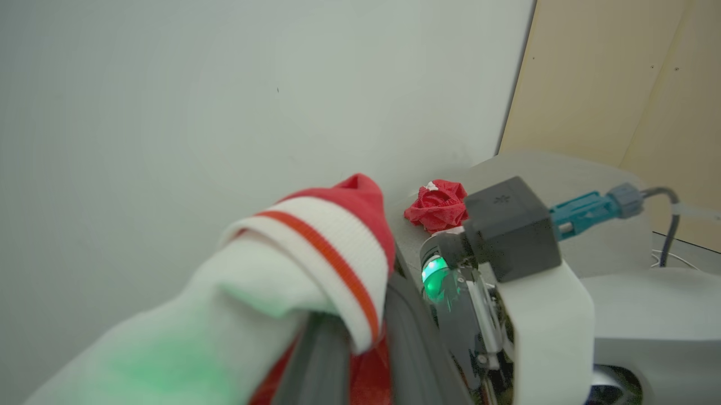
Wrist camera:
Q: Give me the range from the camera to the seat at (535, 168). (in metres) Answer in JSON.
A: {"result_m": 0.878}
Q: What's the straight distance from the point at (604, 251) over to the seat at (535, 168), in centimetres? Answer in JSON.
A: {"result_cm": 45.7}
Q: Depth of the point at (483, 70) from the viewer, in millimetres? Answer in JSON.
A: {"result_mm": 1217}
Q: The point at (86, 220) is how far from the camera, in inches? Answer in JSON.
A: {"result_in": 17.8}
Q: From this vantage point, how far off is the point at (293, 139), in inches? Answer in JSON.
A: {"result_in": 27.0}
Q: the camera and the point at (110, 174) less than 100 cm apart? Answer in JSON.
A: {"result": true}
